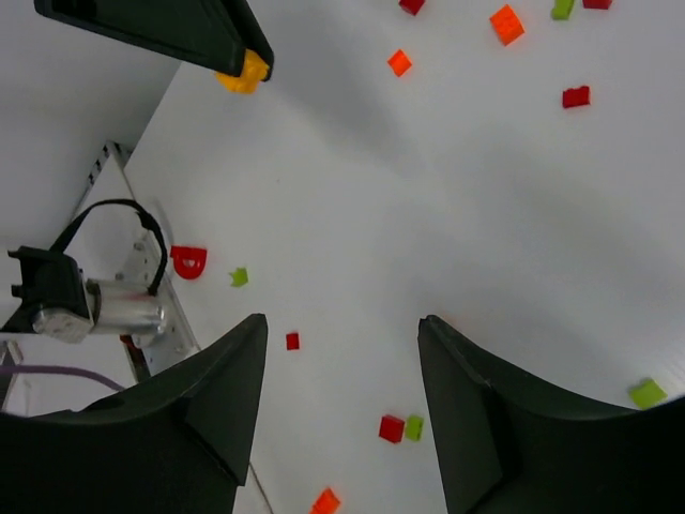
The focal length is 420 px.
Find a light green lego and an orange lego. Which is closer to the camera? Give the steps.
Light green lego: at (645, 393), depth: about 23.4 cm
Orange lego: at (255, 70), depth: about 17.9 cm
Comparison: 17.9 < 23.4
Closer to the camera: orange lego
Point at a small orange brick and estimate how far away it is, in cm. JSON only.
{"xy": [400, 63], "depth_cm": 36.5}
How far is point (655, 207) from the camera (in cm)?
24.6
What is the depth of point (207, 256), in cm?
50.3
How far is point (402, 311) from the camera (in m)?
0.337
